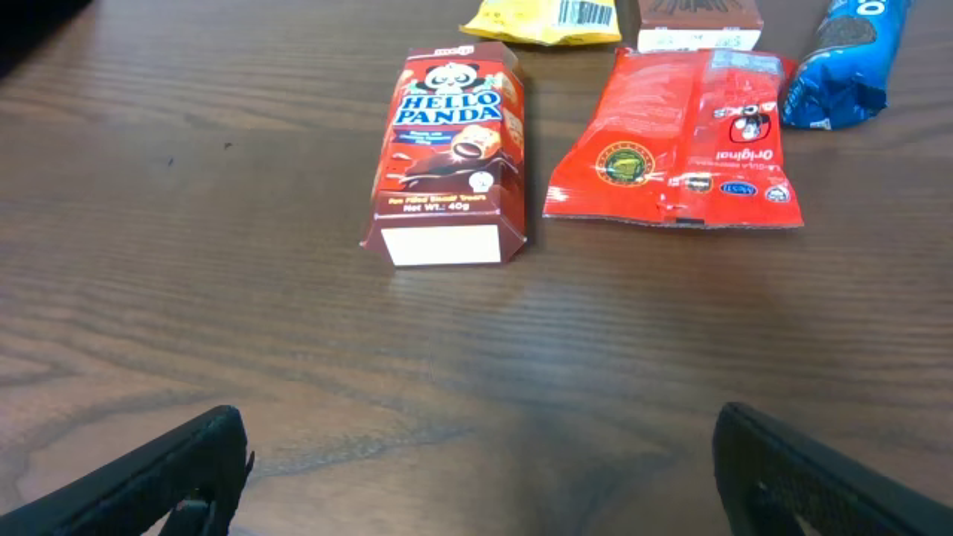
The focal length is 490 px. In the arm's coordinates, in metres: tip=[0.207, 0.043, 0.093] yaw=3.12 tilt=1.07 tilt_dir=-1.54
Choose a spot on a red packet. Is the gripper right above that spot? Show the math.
Red packet: pixel (673, 163)
Where the gripper would land: (499, 527)
Gap right in the picture ~ 0.089 m
Gap up in the picture ~ 0.149 m
Picture right, in the arm's axes = (cos(yaw), sin(yaw)) = (cos(3.12), sin(3.12)) = (-1.000, 0.022)
Picture up, in the arm's axes = (-sin(yaw), cos(yaw)) = (-0.022, -1.000)
Move = gap right * picture right + gap up * picture up = 0.089 * (-1.000, 0.022) + 0.149 * (-0.022, -1.000) = (-0.092, -0.147) m
Target = tip + move = (0.207, 0.043) + (-0.092, -0.147) = (0.115, -0.104) m
Length of the move = sqrt((-0.092)**2 + (-0.147)**2) = 0.173 m
Lined up (within 0.02 m)? 0.173 >= 0.02, so no
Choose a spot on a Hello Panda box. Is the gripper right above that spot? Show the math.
Hello Panda box: pixel (448, 221)
Where the gripper would land: (499, 527)
Gap right in the picture ~ -0.017 m
Gap up in the picture ~ 0.114 m
Picture right, in the arm's axes = (cos(yaw), sin(yaw)) = (cos(3.12), sin(3.12)) = (-1.000, 0.022)
Picture up, in the arm's axes = (-sin(yaw), cos(yaw)) = (-0.022, -1.000)
Move = gap right * picture right + gap up * picture up = -0.017 * (-1.000, 0.022) + 0.114 * (-0.022, -1.000) = (0.014, -0.114) m
Target = tip + move = (0.207, 0.043) + (0.014, -0.114) = (0.221, -0.071) m
Length of the move = sqrt(0.014**2 + (-0.114)**2) = 0.115 m
Lined up (within 0.02 m)? 0.115 >= 0.02, so no
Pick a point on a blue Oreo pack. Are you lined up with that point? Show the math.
Blue Oreo pack: pixel (839, 84)
Where the gripper would land: (499, 527)
Gap right in the picture ~ 0.189 m
Gap up in the picture ~ 0.204 m
Picture right, in the arm's axes = (cos(yaw), sin(yaw)) = (cos(3.12), sin(3.12)) = (-1.000, 0.022)
Picture up, in the arm's axes = (-sin(yaw), cos(yaw)) = (-0.022, -1.000)
Move = gap right * picture right + gap up * picture up = 0.189 * (-1.000, 0.022) + 0.204 * (-0.022, -1.000) = (-0.193, -0.200) m
Target = tip + move = (0.207, 0.043) + (-0.193, -0.200) = (0.014, -0.157) m
Length of the move = sqrt((-0.193)**2 + (-0.200)**2) = 0.278 m
Lined up (within 0.02 m)? 0.278 >= 0.02, so no
